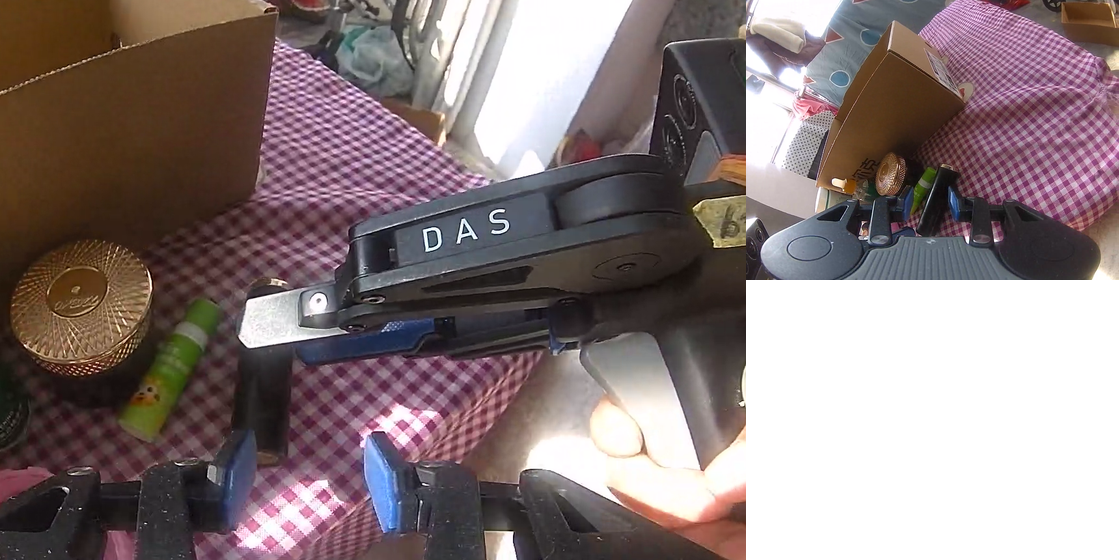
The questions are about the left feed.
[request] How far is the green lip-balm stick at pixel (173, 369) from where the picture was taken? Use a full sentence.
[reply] The picture puts the green lip-balm stick at pixel (173, 369) at a depth of 7 inches.
